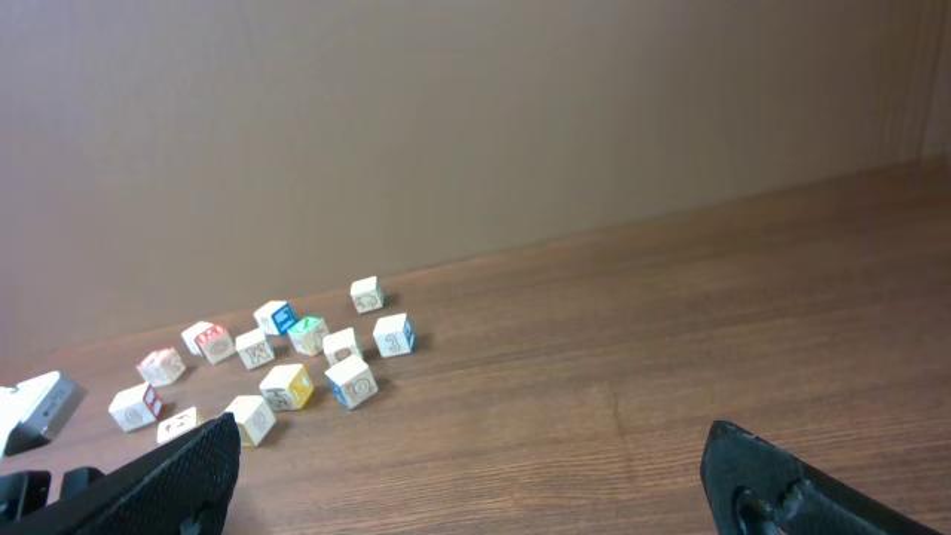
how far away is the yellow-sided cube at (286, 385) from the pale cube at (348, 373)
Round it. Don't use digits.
Six centimetres
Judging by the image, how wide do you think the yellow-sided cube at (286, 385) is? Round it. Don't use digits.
Five centimetres
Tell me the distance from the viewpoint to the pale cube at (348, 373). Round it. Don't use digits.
Forty-one centimetres
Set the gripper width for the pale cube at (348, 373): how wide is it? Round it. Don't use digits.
Four centimetres
